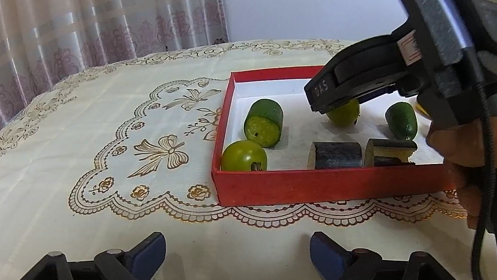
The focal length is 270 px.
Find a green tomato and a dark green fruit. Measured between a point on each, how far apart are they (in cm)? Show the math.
Green tomato: at (241, 156), depth ≈ 18.9 cm
Dark green fruit: at (400, 116), depth ≈ 21.9 cm
Difference across the image ≈ 15.6 cm
Depth difference = 21.9 − 18.9 = 3.0 cm
Total distance = √(difference across the image² + depth difference²) = √(15.6² + 3.0²) = 15.9 cm
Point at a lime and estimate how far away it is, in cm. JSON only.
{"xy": [344, 115], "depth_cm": 24.0}
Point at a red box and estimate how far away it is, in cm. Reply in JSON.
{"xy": [268, 187], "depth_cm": 17.9}
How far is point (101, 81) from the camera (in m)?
0.494
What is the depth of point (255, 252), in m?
0.165
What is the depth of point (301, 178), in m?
0.171
